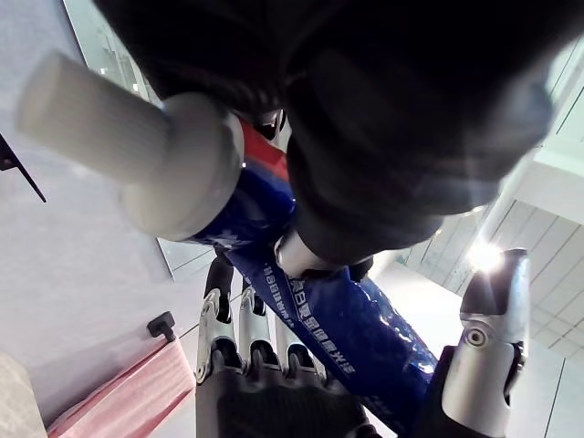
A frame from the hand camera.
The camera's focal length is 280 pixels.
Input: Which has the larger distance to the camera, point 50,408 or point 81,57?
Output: point 50,408
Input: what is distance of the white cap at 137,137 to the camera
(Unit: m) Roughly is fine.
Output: 0.07
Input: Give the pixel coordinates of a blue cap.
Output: No blue cap in this image
